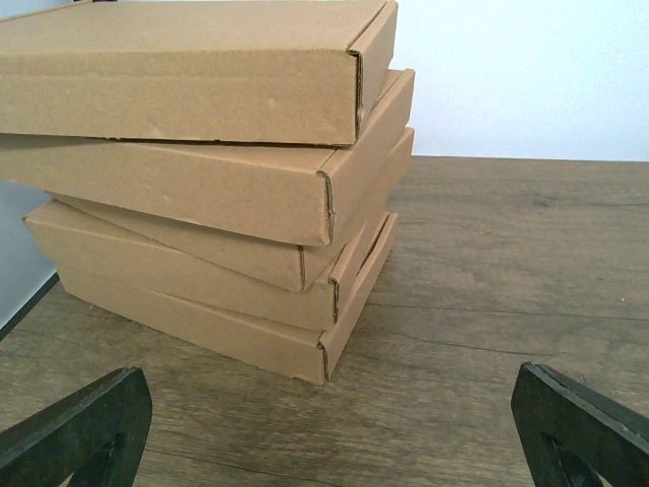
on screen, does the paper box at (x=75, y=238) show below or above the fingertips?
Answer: Above
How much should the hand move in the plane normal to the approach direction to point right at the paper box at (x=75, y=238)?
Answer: Left by 14.9 cm, then down by 2.1 cm
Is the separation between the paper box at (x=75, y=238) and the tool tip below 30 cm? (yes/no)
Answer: Yes
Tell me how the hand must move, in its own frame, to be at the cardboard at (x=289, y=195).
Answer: Left by 1.5 cm, then up by 2.8 cm, then forward by 6.5 cm
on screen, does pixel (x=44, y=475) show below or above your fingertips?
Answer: Below
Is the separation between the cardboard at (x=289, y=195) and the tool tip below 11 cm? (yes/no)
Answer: Yes
